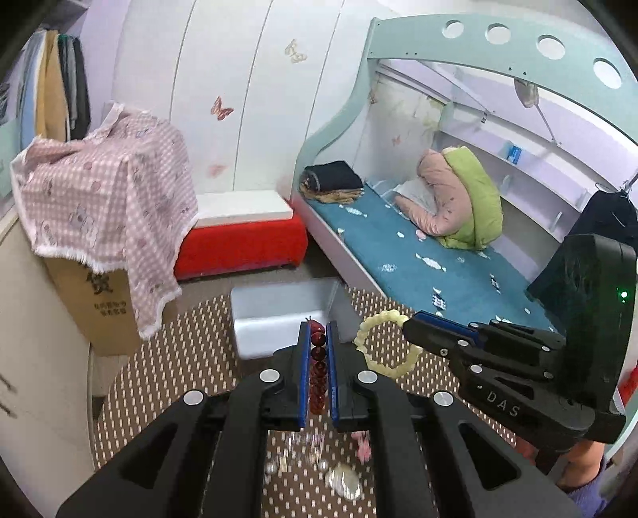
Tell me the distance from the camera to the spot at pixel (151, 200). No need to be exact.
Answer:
0.6 metres.
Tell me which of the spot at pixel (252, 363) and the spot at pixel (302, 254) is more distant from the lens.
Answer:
The spot at pixel (302, 254).
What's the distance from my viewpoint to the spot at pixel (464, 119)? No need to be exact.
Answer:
1.5 metres.
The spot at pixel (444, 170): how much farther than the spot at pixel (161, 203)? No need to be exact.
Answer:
0.6 metres.
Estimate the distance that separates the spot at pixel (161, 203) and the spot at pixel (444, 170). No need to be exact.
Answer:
1.5 metres.
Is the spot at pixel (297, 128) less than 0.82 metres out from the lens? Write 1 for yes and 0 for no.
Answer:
0
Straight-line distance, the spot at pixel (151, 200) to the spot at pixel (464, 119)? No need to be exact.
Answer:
2.1 metres.
